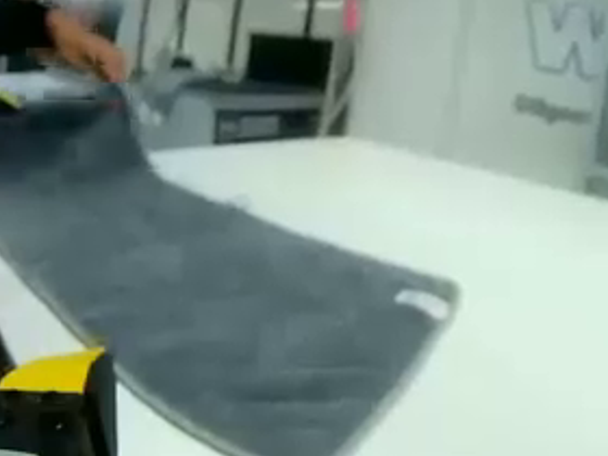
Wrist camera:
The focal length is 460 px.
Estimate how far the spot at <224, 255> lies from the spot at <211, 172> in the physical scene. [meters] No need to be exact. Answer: approx. 0.4m
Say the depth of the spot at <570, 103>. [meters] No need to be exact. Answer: approx. 2.4m
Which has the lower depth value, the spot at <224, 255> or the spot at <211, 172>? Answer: the spot at <224, 255>
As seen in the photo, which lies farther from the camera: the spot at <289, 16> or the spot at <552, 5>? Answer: the spot at <289, 16>
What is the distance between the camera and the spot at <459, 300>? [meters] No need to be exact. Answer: approx. 0.5m
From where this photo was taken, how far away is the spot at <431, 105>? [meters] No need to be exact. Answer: approx. 2.9m
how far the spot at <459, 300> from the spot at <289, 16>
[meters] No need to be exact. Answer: approx. 4.2m
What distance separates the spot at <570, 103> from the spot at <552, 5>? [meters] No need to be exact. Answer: approx. 0.6m
